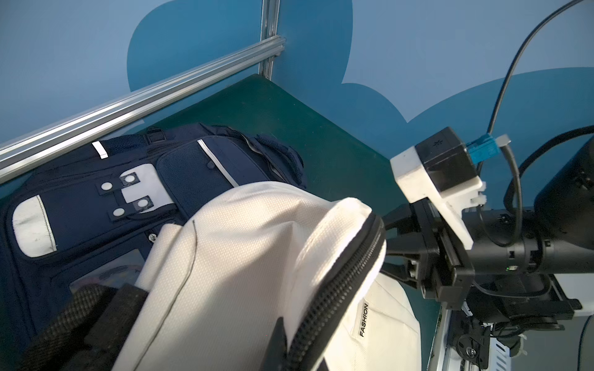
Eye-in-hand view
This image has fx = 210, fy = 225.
How far off is the spot at pixel <131, 163> from whoever took this picture, in inches?
Answer: Roughly 13.7 inches.
what is distance of the spot at pixel <227, 119> to the camera
I need it in inches.
Answer: 20.1 inches or so.
Estimate depth: the spot at pixel <539, 13>. I need it in inches.
Answer: It's about 13.5 inches away.
Depth check: which is nearer the camera, the spot at pixel <438, 285> or the spot at pixel <332, 86>?
Answer: Pretty sure it's the spot at pixel <438, 285>.
How big is the depth gap between the spot at pixel <290, 22> and the spot at pixel <190, 140>, in inches?
Answer: Around 6.8 inches, I think.
If you stretched a string from the spot at pixel <539, 13> straight to the spot at pixel <131, 163>, how long would it be, in inches?
Answer: roughly 28.2 inches
